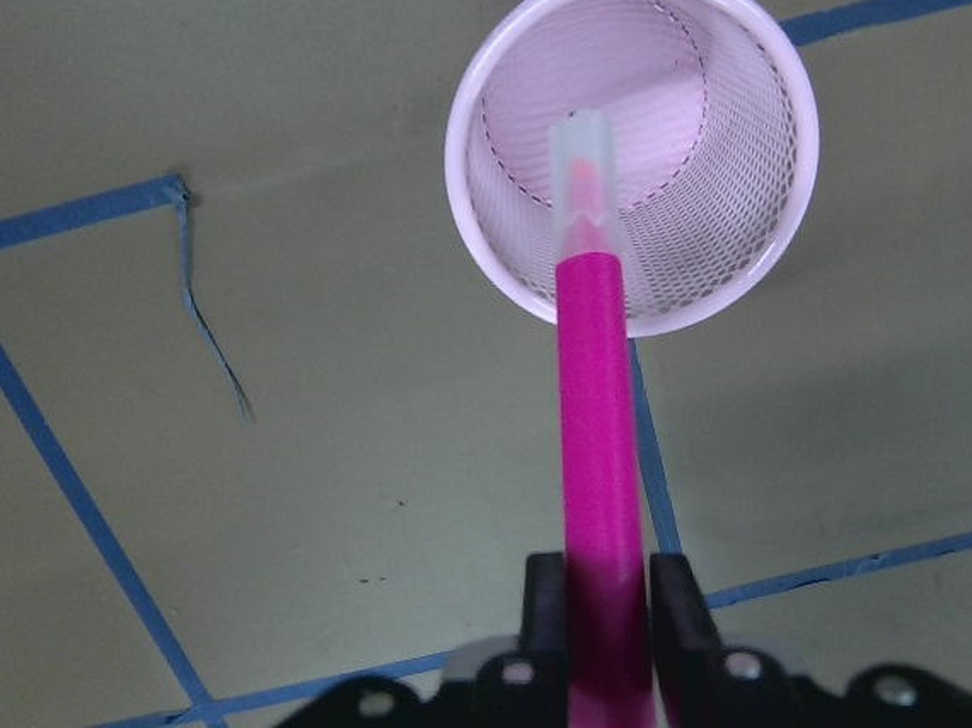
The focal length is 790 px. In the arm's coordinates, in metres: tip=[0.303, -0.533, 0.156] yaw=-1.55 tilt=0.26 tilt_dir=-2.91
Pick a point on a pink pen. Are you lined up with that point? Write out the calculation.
Pink pen: at (604, 553)
Where the gripper would land: (607, 604)
Offset right in the image ≈ -0.002 m
Offset up in the image ≈ 0.020 m
Image right, in the arm's axes = (cos(yaw), sin(yaw)) = (cos(-1.55), sin(-1.55)) = (0.021, -1.000)
Image up, in the arm's axes = (-sin(yaw), cos(yaw)) = (1.000, 0.021)
Move = offset right × image right + offset up × image up = -0.002 × (0.021, -1.000) + 0.020 × (1.000, 0.021) = (0.020, 0.002) m
Target = tip + move = (0.303, -0.533) + (0.020, 0.002) = (0.323, -0.531) m
Length of the move = √(0.020² + 0.002²) = 0.02010 m
Lined up (within 0.02 m)? 0.02010 ≥ 0.02, so no
